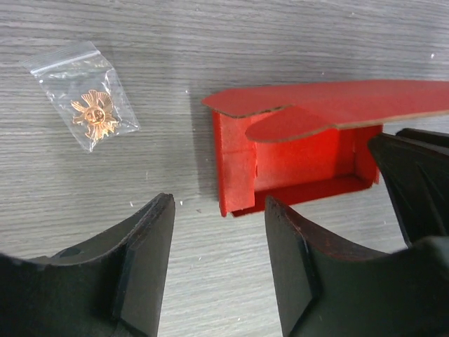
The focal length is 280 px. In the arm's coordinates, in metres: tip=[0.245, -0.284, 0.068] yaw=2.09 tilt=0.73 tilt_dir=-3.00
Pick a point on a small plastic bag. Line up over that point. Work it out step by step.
Small plastic bag: at (78, 80)
Where the gripper would land: (195, 180)
Error right in the picture ≈ -0.070 m
Error up in the picture ≈ 0.067 m
Picture right, in the arm's axes = (cos(yaw), sin(yaw)) = (cos(2.09), sin(2.09)) = (-0.496, 0.868)
Picture up, in the arm's axes = (-sin(yaw), cos(yaw)) = (-0.868, -0.496)
Move = error right × picture right + error up × picture up = -0.070 × (-0.496, 0.868) + 0.067 × (-0.868, -0.496) = (-0.023, -0.094) m
Goal = tip + move = (0.245, -0.284) + (-0.023, -0.094) = (0.222, -0.378) m
Distance to move = √((-0.023)² + (-0.094)²) = 0.097 m
Lined up to begin with (within 0.02 m)? 0.097 ≥ 0.02, so no
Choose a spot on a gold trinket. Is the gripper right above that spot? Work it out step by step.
Gold trinket: at (97, 114)
Where the gripper would land: (195, 180)
Error right in the picture ≈ -0.062 m
Error up in the picture ≈ 0.047 m
Picture right, in the arm's axes = (cos(yaw), sin(yaw)) = (cos(2.09), sin(2.09)) = (-0.496, 0.868)
Picture up, in the arm's axes = (-sin(yaw), cos(yaw)) = (-0.868, -0.496)
Move = error right × picture right + error up × picture up = -0.062 × (-0.496, 0.868) + 0.047 × (-0.868, -0.496) = (-0.010, -0.077) m
Goal = tip + move = (0.245, -0.284) + (-0.010, -0.077) = (0.235, -0.361) m
Distance to move = √((-0.010)² + (-0.077)²) = 0.078 m
Lined up (within 0.02 m)? 0.078 ≥ 0.02, so no
